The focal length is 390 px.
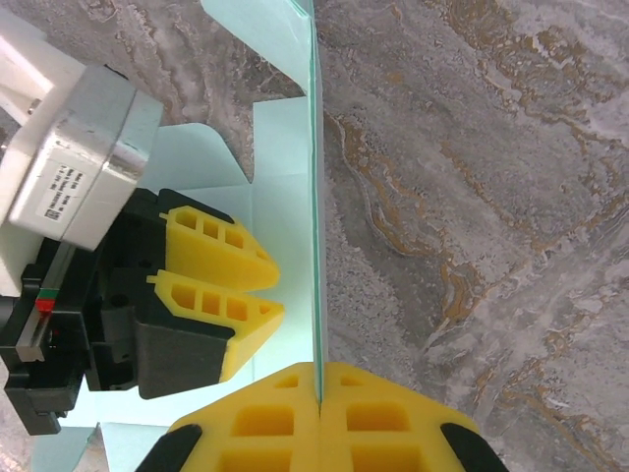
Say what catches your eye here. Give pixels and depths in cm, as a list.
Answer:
- paper box [284, 206]: 22.0 cm

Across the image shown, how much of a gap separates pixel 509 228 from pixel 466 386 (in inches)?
3.28

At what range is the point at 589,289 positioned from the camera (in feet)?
0.61

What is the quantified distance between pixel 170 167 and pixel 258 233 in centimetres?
7.2

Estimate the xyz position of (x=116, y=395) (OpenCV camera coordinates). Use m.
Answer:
(-0.119, 0.095, 0.226)

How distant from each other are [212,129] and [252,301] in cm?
11.8

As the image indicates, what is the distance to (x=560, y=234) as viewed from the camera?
0.19 m

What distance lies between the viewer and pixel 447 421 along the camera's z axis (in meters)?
0.06

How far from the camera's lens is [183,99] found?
0.780ft

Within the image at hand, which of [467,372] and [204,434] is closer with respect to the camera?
[204,434]

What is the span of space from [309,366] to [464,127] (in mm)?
165

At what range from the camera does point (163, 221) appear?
0.560 ft

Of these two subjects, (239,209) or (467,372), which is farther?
(239,209)

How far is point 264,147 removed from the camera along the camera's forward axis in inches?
8.84

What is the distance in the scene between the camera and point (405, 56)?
0.21 m

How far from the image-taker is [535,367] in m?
0.19

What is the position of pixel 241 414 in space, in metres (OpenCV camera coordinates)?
(-0.014, 0.033, 0.070)
